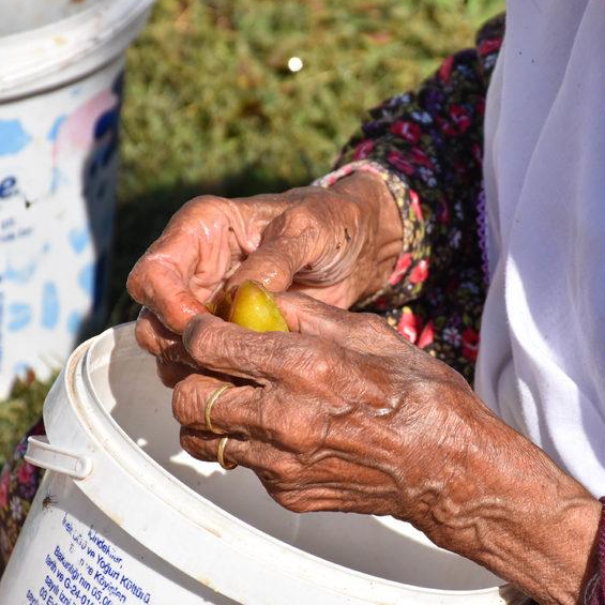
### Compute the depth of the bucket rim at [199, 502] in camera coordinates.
82.5 centimetres.

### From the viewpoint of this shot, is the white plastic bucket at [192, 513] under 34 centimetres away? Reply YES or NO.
NO.

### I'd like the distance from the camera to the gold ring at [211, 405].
82.7 centimetres.

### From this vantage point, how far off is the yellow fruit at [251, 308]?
85.2 centimetres.

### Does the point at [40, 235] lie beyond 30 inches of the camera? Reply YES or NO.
YES.

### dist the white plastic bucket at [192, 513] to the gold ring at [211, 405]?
4.9 centimetres.

